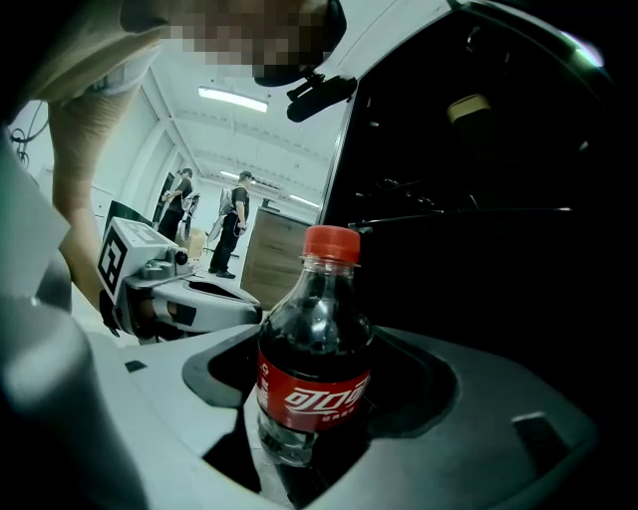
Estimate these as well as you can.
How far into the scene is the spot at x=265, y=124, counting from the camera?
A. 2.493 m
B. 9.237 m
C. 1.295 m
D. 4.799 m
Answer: A
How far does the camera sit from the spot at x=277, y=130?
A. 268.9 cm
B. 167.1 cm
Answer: A
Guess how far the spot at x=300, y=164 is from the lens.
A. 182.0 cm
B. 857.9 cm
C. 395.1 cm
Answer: C
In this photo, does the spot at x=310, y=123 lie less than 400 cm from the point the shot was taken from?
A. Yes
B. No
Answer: A
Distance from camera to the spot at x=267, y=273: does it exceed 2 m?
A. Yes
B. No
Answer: B
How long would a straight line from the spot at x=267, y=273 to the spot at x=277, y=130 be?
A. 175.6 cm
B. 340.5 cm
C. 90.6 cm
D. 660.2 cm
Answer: B
